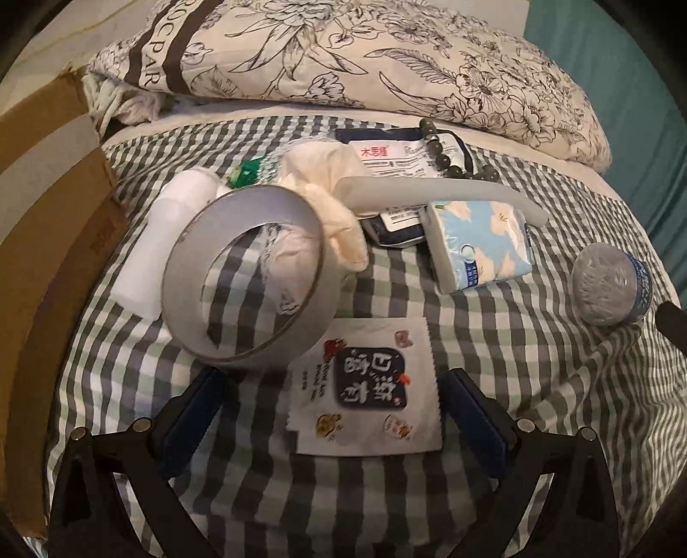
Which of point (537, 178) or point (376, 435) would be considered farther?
point (537, 178)

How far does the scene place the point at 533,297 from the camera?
140mm

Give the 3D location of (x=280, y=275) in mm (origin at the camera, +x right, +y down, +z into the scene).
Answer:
(-27, -9, 132)

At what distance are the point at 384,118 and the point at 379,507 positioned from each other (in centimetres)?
37.6

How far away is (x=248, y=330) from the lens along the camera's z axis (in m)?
0.121

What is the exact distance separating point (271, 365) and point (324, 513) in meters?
0.065

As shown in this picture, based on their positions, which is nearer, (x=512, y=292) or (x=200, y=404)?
(x=200, y=404)

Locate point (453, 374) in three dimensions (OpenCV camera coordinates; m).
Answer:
(0.049, 0.033, 0.097)

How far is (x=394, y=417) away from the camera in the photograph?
0.096 meters

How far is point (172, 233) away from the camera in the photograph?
11.8cm

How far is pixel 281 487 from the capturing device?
82mm

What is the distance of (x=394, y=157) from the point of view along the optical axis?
153 mm

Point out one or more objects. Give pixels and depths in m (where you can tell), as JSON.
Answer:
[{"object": "white sachet", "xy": [369, 382], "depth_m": 0.104}, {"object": "dark packet", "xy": [399, 157], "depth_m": 0.154}, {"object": "floral quilt", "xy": [344, 65]}]

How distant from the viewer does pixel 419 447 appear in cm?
9.1

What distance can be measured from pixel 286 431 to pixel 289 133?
26.6 cm

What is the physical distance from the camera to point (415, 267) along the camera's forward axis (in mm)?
147

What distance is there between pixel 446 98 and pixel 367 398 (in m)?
0.381
